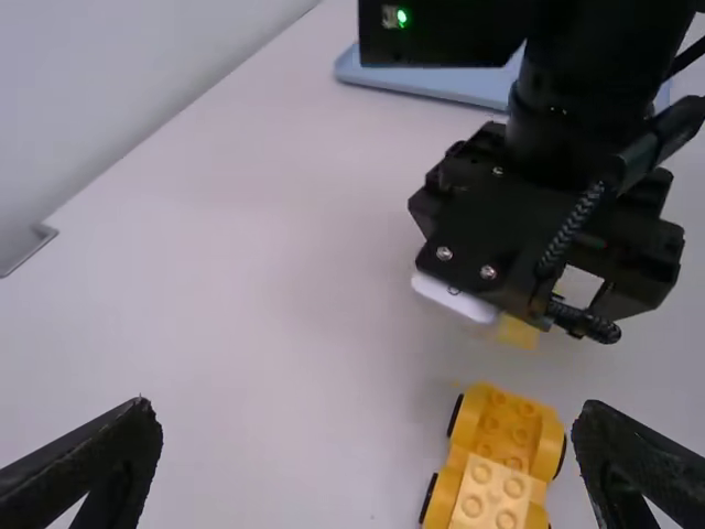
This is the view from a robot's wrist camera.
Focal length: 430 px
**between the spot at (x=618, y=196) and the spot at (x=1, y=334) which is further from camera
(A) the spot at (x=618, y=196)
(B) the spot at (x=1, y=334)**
(B)

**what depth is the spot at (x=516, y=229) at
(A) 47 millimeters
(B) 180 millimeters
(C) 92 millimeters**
(B)

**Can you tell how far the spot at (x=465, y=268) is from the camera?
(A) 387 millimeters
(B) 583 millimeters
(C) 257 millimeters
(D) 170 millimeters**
(D)

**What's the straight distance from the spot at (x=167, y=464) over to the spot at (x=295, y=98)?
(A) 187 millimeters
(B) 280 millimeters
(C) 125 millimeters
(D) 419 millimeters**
(D)

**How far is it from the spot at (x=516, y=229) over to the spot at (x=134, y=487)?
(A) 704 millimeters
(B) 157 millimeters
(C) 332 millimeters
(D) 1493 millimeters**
(B)

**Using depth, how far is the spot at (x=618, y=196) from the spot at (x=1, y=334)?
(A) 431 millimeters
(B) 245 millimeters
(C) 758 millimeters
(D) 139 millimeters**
(A)

